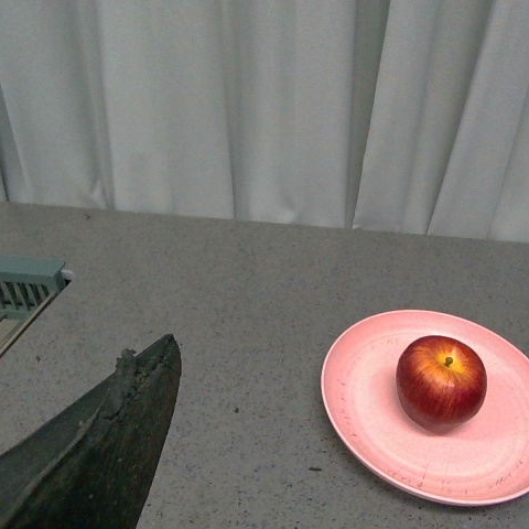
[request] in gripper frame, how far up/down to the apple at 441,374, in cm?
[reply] Go 19.5 cm down.
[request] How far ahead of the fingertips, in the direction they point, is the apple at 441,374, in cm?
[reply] 20.0 cm in the pointing direction.
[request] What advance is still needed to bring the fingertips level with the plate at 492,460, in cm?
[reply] About 17.1 cm, forward only.
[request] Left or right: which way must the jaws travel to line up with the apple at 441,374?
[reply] Going by the photo, right.
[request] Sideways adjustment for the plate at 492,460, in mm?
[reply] From here, 143 mm to the right.
